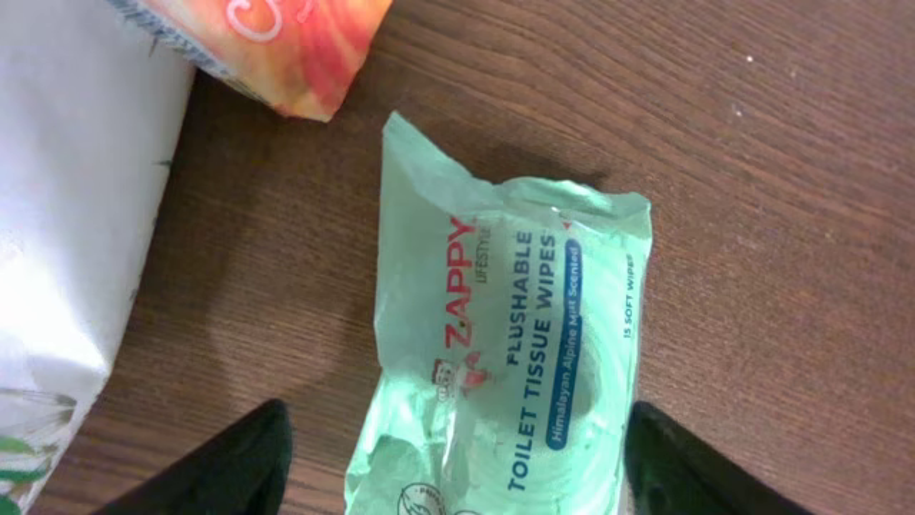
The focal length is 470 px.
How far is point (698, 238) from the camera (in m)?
0.162
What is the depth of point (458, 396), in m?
0.111
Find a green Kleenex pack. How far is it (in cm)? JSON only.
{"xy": [512, 258], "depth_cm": 11.0}
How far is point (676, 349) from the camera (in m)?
0.158
